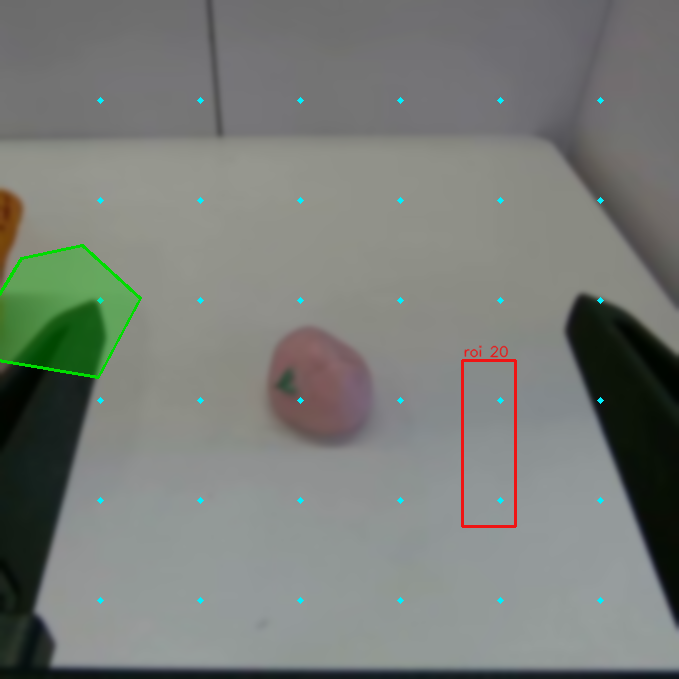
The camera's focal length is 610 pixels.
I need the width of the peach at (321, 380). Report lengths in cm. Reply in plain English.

For the peach at (321, 380), the width is 5.9 cm.

